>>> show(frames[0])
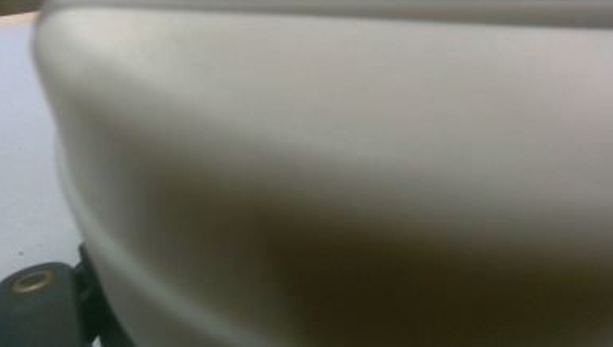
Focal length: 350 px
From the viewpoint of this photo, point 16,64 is 254 mm away.
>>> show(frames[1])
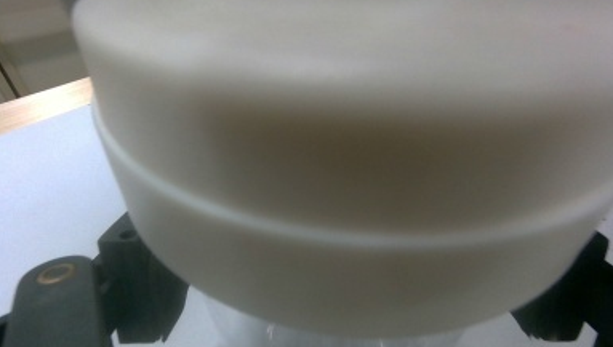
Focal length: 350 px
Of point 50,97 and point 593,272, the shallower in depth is point 593,272.
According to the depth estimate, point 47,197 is 176 mm from the camera.
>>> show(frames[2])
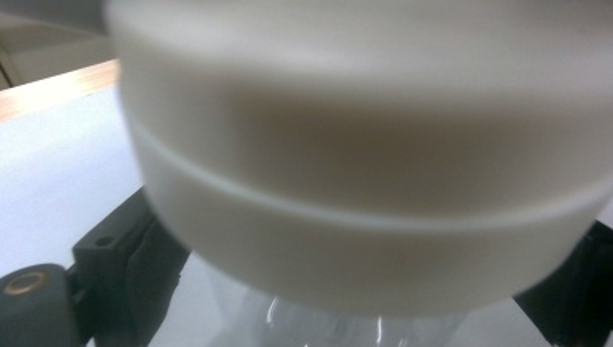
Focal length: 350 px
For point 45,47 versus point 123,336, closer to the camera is point 123,336.
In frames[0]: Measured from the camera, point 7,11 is 1123 mm away.
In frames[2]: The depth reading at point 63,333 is 48 mm.
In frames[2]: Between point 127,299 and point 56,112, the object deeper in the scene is point 56,112.
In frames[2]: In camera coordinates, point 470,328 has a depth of 132 mm.
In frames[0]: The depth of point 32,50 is 273 mm.
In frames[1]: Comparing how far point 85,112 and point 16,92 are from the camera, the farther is point 16,92.
